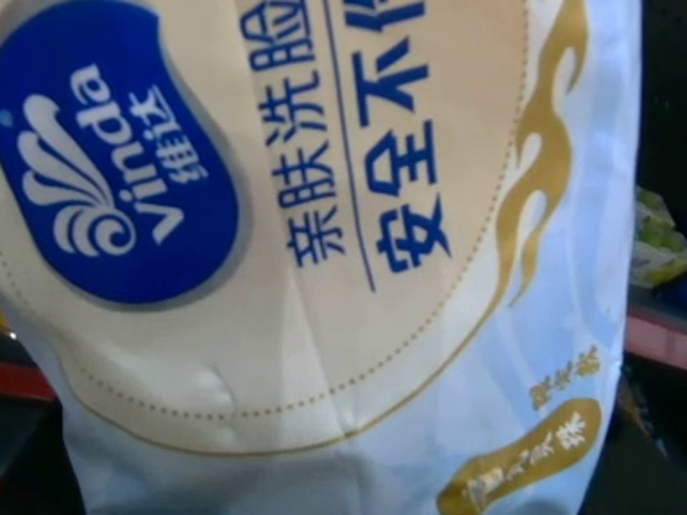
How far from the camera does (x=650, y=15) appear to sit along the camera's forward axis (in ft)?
2.195

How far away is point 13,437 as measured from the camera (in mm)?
910

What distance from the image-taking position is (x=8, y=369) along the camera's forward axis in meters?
0.623

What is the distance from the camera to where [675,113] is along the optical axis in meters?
0.779

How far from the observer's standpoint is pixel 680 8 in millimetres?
669

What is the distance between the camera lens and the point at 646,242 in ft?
1.757
